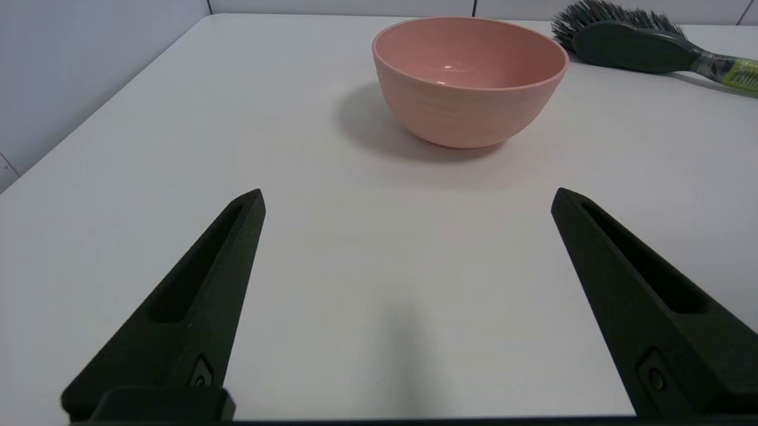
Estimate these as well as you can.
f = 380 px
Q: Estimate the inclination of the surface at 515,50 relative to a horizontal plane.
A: 78 degrees
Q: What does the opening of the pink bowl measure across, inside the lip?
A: 140 millimeters
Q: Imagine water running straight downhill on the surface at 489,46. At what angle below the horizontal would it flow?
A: 76 degrees
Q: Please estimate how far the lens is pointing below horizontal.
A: 43 degrees
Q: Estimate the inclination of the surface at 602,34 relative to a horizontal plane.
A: 86 degrees
